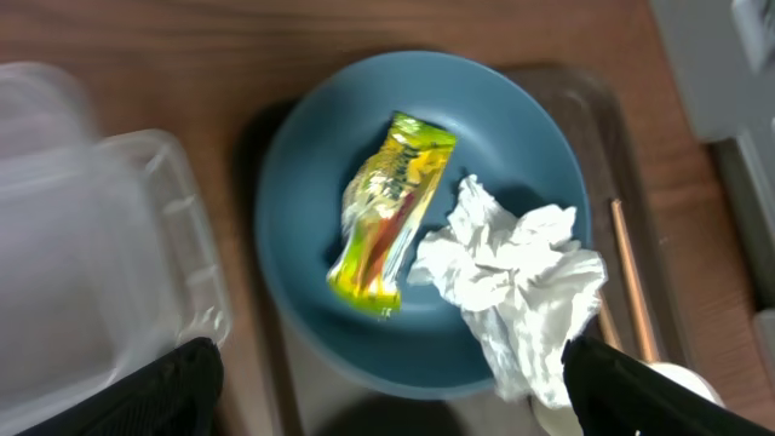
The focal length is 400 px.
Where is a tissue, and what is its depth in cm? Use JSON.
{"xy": [504, 265], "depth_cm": 24.2}
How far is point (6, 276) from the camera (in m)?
0.218
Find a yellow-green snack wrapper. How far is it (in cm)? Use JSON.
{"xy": [391, 188], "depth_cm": 25.8}
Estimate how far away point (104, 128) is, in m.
0.244
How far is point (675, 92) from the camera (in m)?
0.348
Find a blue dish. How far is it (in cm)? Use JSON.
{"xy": [409, 355], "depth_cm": 25.4}
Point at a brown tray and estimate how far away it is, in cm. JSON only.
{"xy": [316, 399], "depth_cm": 24.8}
